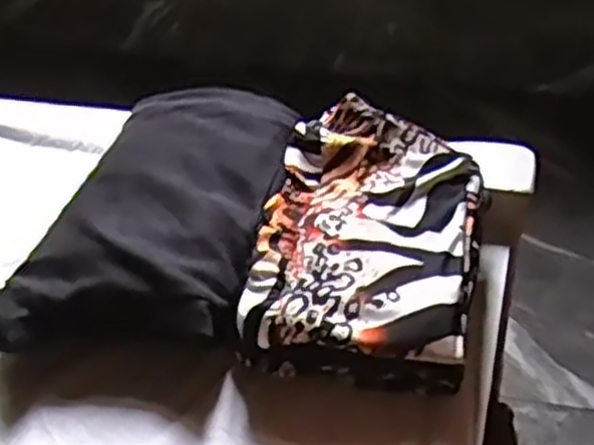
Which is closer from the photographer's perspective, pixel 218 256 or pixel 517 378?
pixel 218 256

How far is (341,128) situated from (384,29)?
1.33 m

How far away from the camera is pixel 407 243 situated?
0.57 metres

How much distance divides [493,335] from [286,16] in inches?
56.35

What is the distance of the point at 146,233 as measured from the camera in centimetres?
58.1

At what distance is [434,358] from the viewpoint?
50.2cm

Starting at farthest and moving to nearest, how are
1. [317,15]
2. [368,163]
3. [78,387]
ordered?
1. [317,15]
2. [368,163]
3. [78,387]

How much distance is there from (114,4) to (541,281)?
4.062 ft

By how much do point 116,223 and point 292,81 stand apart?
1.55m

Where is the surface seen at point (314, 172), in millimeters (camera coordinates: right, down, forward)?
(15, -39, 645)

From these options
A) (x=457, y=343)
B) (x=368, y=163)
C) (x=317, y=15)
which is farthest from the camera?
(x=317, y=15)

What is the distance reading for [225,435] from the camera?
0.53 m

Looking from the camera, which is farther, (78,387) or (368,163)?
(368,163)

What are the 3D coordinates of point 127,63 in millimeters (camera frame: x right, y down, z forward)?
(-427, -406, 2136)

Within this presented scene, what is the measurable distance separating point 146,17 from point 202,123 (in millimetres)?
1455

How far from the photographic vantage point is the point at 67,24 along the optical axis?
6.707 ft

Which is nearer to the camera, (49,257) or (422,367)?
(422,367)

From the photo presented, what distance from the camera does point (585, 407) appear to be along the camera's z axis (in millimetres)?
1158

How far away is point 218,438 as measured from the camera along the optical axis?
52.3 cm

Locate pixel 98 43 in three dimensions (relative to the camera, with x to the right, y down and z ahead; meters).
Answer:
(-0.492, -0.449, 2.104)

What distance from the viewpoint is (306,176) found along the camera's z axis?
0.64m

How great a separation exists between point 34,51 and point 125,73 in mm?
220

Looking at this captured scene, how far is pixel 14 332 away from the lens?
54.6 centimetres
